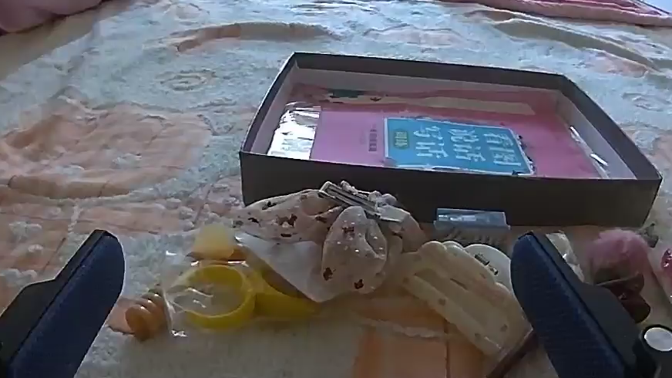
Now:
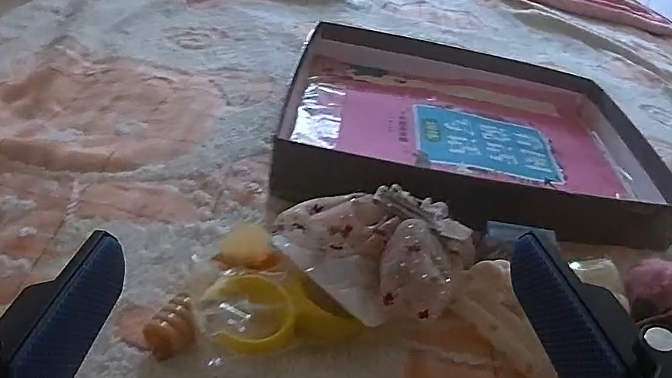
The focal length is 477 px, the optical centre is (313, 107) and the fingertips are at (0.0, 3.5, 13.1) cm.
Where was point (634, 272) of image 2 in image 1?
[594, 245]
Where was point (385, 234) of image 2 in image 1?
[328, 220]
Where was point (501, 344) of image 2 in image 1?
[450, 317]
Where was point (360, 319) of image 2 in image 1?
[309, 296]
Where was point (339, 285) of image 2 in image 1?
[292, 268]
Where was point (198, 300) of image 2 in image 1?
[169, 286]
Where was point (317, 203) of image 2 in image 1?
[271, 200]
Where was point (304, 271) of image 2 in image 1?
[264, 260]
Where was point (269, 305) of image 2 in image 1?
[229, 287]
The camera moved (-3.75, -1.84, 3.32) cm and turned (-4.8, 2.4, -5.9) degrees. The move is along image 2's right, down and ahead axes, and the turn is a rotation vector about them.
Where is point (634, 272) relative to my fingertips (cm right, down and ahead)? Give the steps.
Match in image 1: (594, 245)
Lens distortion: too large to triangulate
Depth ≈ 21.2 cm
Right of the camera ≈ 18.2 cm
Down from the camera ≈ 9.3 cm
From the fingertips = (right, down, depth) - fingertips = (18.2, 9.3, 21.2) - (0.0, 3.5, 13.1) = (18.2, 5.8, 8.1) cm
Between the fingers? no
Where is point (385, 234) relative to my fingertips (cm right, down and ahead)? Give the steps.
Match in image 1: (328, 220)
Lens distortion: small
With the camera's turn undone = (328, 220) rotated by (4.8, -2.4, 5.9) degrees = (298, 178)
Shift in x = 298 - 385 = -87 px
Pixels from centre = 298 - 313 = -15 px
Depth = (focal length · move right - pixels from centre · move ahead) / shift = (477 · (-3.75) - (-15) · 3.32) / (-87) = (-1788.75 - (-49.8)) / (-87) = -1738.95 / (-87) = 20.0 cm
Right of the camera ≈ 3.2 cm
Down from the camera ≈ 5.5 cm
From the fingertips = (right, down, depth) - fingertips = (3.2, 5.5, 20.0) - (0.0, 3.5, 13.1) = (3.2, 2.0, 6.9) cm
Between the fingers? no
